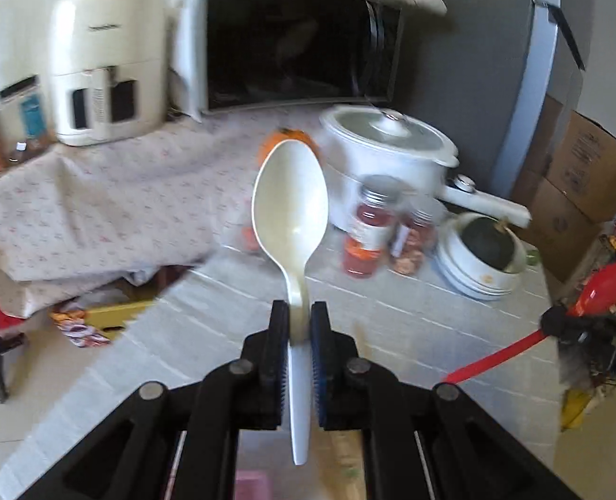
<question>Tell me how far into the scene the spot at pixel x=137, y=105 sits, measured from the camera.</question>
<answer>Around 39.8 centimeters.</answer>
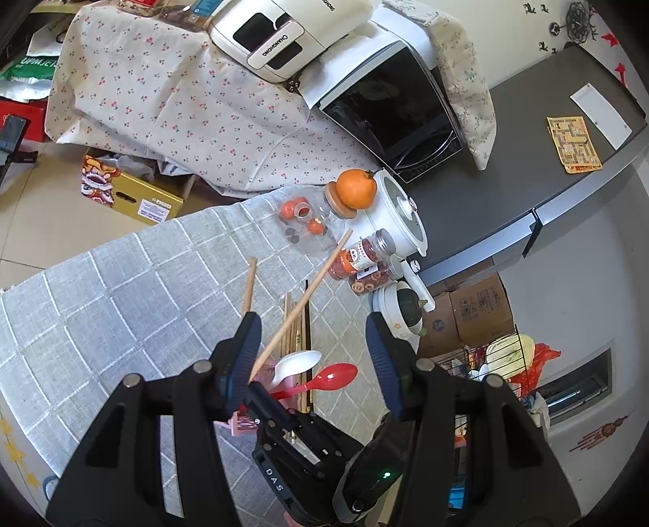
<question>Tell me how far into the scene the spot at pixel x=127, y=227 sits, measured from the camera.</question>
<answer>Around 47.4 centimeters.</answer>
